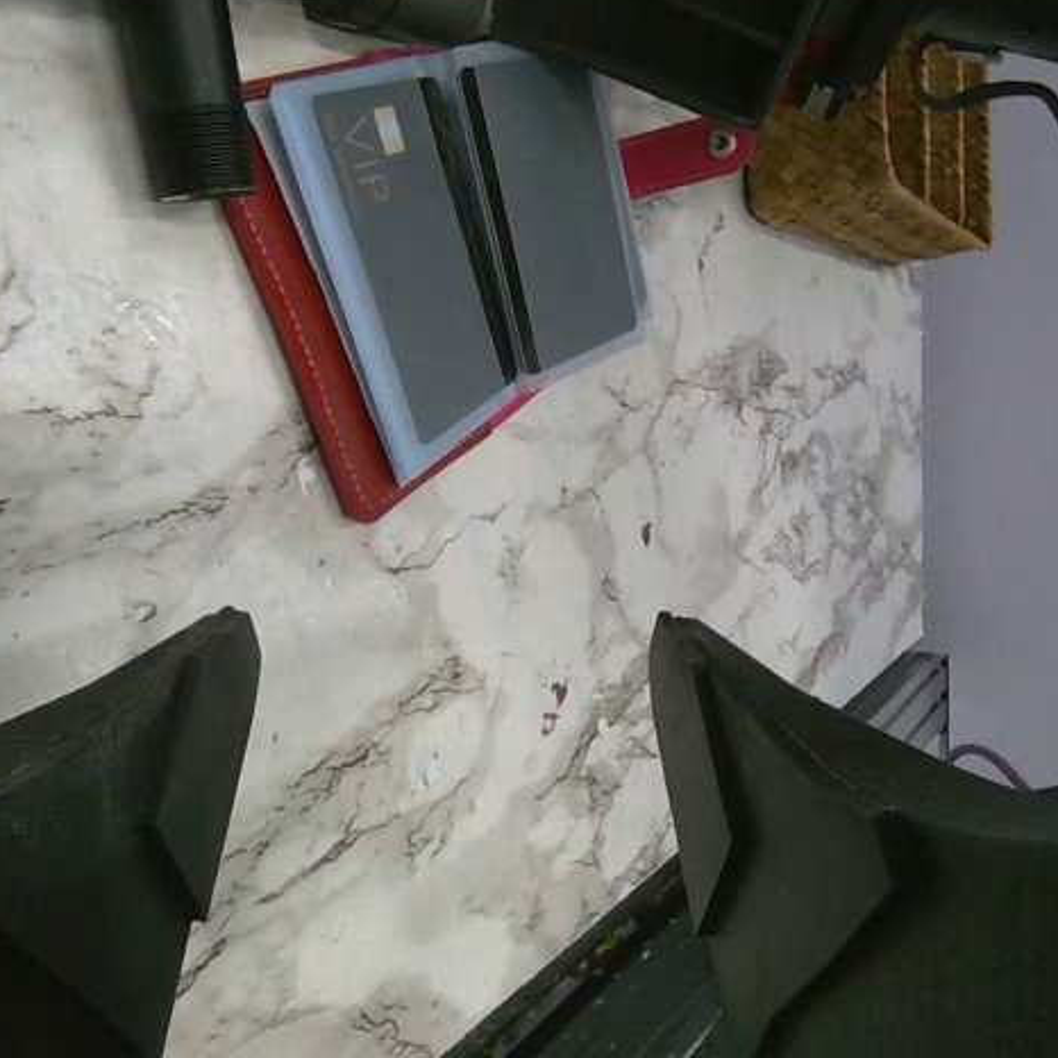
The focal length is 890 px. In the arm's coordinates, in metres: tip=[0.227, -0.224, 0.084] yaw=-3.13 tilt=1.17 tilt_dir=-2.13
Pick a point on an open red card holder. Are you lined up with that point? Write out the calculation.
Open red card holder: at (343, 450)
Spot straight below the gripper: (198, 614)
Gap right in the picture ≈ 0.034 m
Gap up in the picture ≈ 0.038 m
Picture right, in the arm's axes = (cos(yaw), sin(yaw)) = (cos(-3.13), sin(-3.13)) = (-1.000, -0.012)
Picture up, in the arm's axes = (-sin(yaw), cos(yaw)) = (0.012, -1.000)
Move = gap right · picture right + gap up · picture up = 0.034 · (-1.000, -0.012) + 0.038 · (0.012, -1.000) = (-0.034, -0.038) m
Goal = tip + move = (0.227, -0.224) + (-0.034, -0.038) = (0.193, -0.262) m
Distance to move = √((-0.034)² + (-0.038)²) = 0.051 m
Lined up (within 0.02 m)? 0.051 ≥ 0.02, so no
